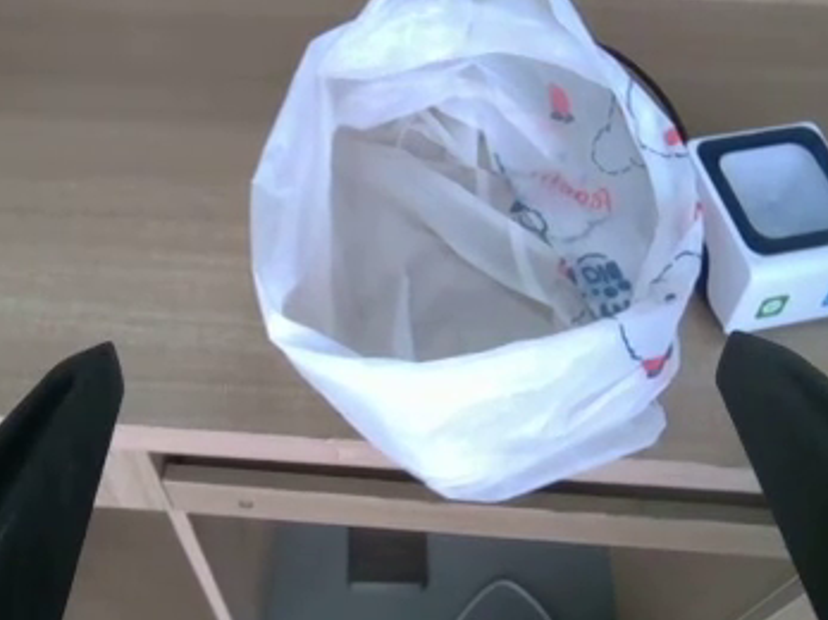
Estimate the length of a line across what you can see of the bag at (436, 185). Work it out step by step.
Real size ≈ 29.2 cm
Opposite edges: (309, 45), (660, 432)
Apparent size = √((660 - 309)² + (432 - 45)²) = 522 px
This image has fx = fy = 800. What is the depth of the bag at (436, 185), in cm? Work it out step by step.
Distance from the camera = focal length · real size / apparent size = 800 · 29.2 / 522 = 44.8 cm
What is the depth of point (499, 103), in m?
0.520
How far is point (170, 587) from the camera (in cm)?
95.4
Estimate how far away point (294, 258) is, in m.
0.374
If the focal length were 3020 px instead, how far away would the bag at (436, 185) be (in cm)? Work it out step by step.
Distance from the camera = focal length · real size / apparent size = 3020 · 29.2 / 522 = 168.9 cm
